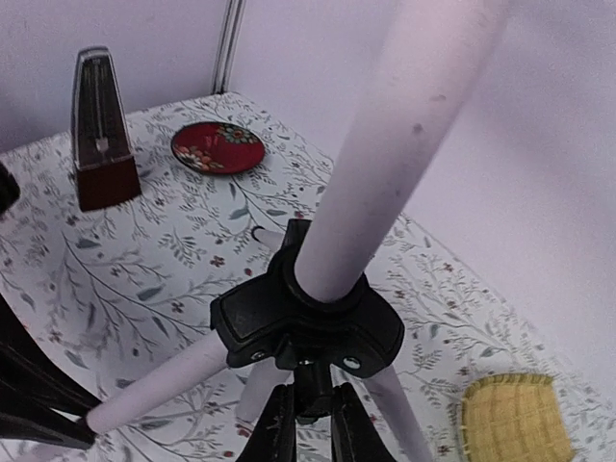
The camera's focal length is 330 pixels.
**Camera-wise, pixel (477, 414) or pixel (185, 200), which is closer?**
pixel (477, 414)

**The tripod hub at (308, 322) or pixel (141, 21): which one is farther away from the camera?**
pixel (141, 21)

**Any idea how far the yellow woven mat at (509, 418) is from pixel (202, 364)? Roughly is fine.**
41 cm

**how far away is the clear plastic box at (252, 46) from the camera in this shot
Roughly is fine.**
There isn't a clear plastic box in this view.

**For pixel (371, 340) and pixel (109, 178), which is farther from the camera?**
pixel (109, 178)

